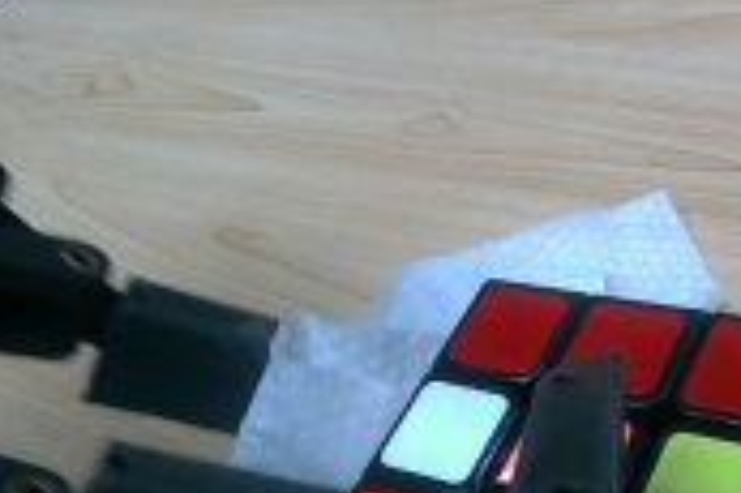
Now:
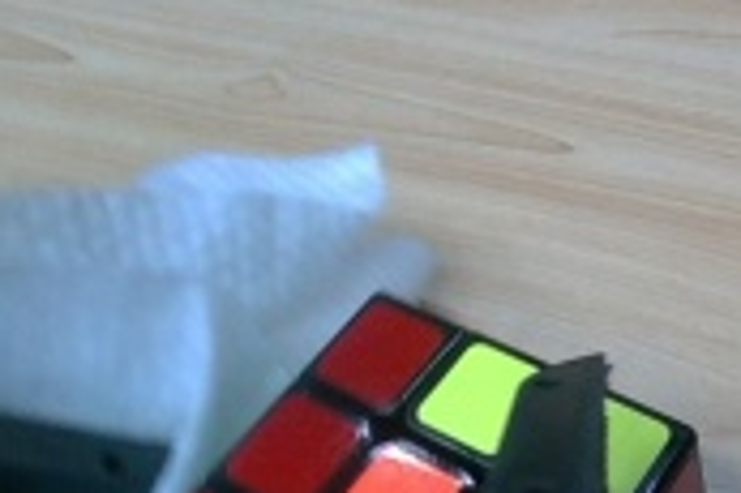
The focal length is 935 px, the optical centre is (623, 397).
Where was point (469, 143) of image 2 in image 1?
[640, 167]
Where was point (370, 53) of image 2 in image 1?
[539, 88]
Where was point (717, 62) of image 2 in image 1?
out of view
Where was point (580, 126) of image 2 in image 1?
out of view
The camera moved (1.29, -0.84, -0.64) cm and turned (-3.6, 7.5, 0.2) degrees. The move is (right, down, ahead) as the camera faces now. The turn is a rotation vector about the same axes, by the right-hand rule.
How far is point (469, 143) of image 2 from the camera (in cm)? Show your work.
Match in image 1: (640, 167)
Lens distortion: small
With the camera's turn undone = (640, 167) rotated by (3.6, -7.5, -0.2) degrees = (515, 102)
Parallax in x = 515 - 469 = 46 px
Pixels from centre = 515 - 623 = -108 px
Depth = (focal length * move right - pixels from centre * move ahead) / parallax = (935 * 1.29 - (-108) * (-0.64)) / 46 = (1206.15 - 69.12) / 46 = 1137.03 / 46 = 24.7 cm
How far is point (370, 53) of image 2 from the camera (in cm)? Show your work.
Match in image 1: (539, 88)
Lens distortion: small
With the camera's turn undone = (539, 88) rotated by (3.6, -7.5, -0.2) degrees = (409, 14)
Parallax in x = 409 - 370 = 39 px
Pixels from centre = 409 - 623 = -214 px
Depth = (focal length * move right - pixels from centre * move ahead) / parallax = (935 * 1.29 - (-214) * (-0.64)) / 39 = (1206.15 - 136.96) / 39 = 1069.19 / 39 = 27.4 cm
